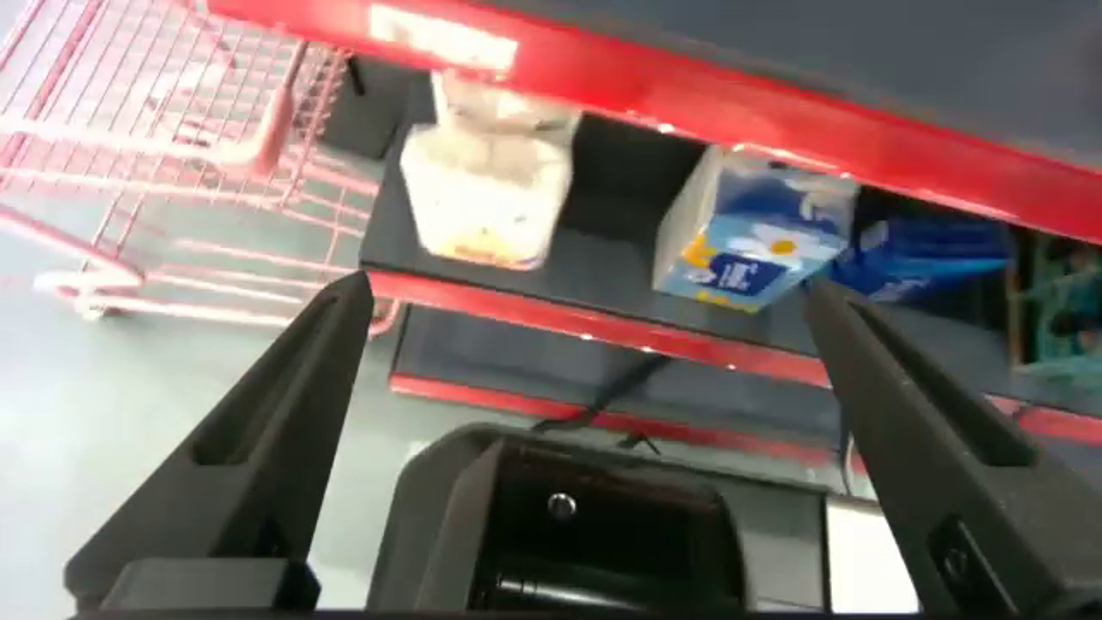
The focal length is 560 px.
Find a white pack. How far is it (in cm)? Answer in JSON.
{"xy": [488, 173], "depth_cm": 54.5}
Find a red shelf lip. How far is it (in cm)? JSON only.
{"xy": [689, 86], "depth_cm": 28.5}
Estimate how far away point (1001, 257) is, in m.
0.60
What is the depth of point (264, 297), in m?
1.15
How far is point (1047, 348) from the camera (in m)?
0.71
